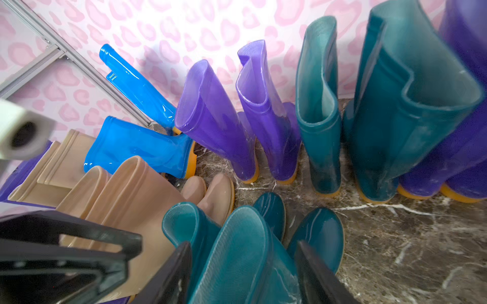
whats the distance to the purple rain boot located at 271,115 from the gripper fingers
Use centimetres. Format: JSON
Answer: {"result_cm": 16.6}
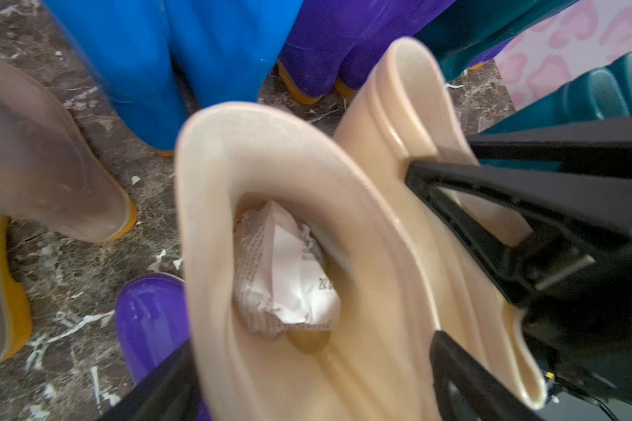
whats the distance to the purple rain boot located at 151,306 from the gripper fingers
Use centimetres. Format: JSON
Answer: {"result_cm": 24.4}
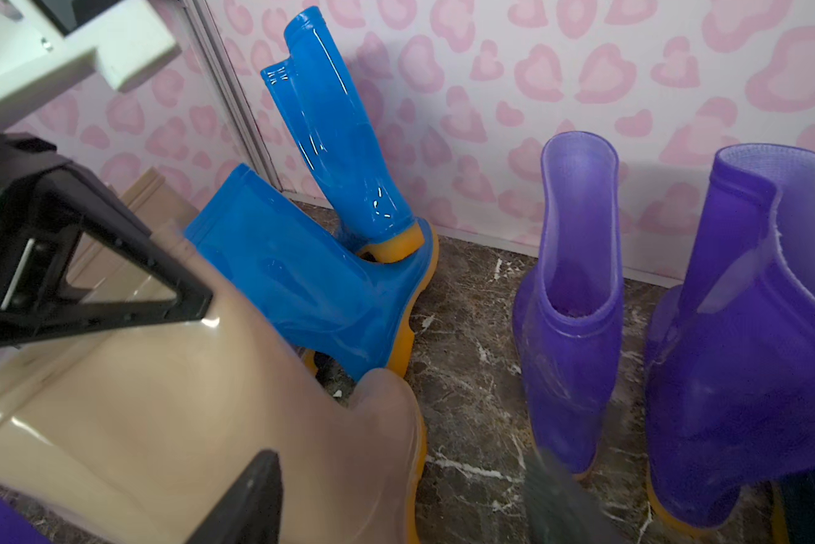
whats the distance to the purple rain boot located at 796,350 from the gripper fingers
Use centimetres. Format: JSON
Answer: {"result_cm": 20.7}
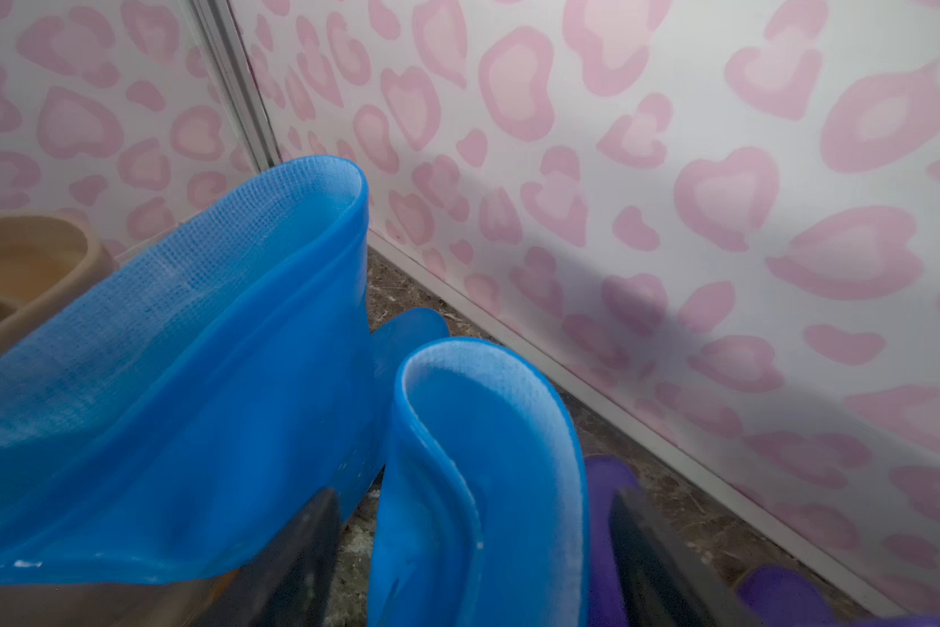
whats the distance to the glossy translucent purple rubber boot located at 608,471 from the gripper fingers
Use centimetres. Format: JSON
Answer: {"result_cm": 26.4}
